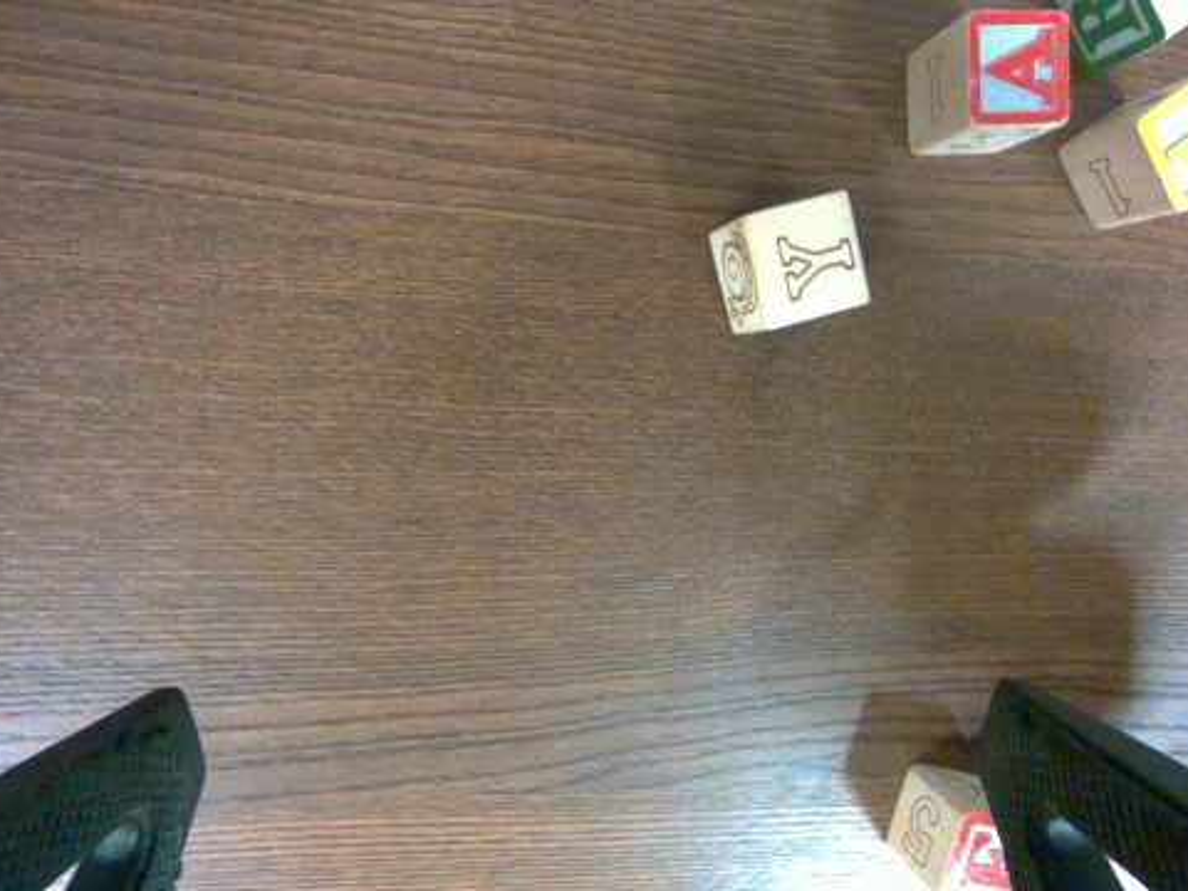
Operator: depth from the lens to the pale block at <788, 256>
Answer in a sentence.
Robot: The pale block at <788, 256> lies at roughly 207 millimetres from the camera.
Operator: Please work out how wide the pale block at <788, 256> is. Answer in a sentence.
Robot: The real width of the pale block at <788, 256> is roughly 37 millimetres.
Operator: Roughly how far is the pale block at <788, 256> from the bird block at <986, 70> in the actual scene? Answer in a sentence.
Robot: The 3D distance between the pale block at <788, 256> and the bird block at <986, 70> comes to 73 millimetres.
